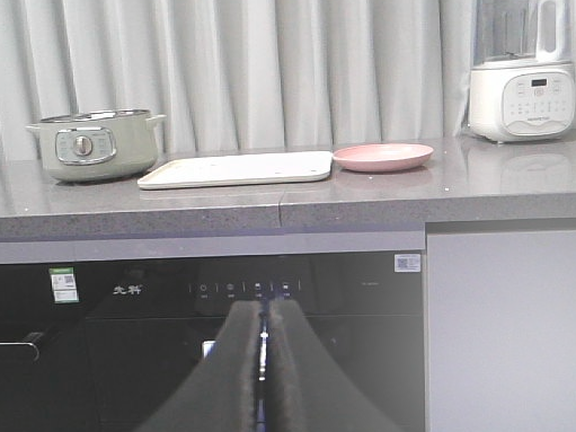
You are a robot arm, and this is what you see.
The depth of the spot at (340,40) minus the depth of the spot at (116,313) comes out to 0.452 m.
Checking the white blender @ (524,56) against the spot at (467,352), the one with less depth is the spot at (467,352).
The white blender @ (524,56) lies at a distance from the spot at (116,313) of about 1.033 m.
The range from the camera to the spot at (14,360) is 1.012 m.
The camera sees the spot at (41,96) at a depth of 1.553 m.
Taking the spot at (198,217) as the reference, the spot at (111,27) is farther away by 0.584 m.
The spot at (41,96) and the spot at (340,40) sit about 0.850 m from each other.
